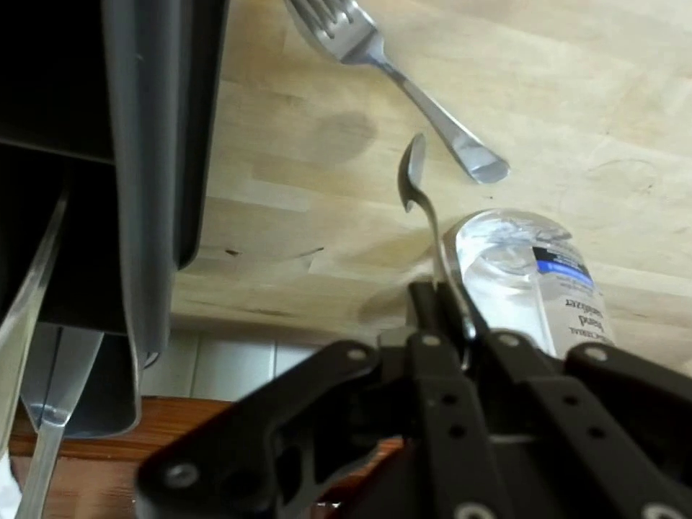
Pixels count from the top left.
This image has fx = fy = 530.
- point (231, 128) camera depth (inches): 12.5
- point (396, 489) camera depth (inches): 3.3
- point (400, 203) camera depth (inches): 14.7
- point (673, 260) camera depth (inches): 17.4
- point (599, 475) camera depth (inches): 3.0
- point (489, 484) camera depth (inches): 2.9
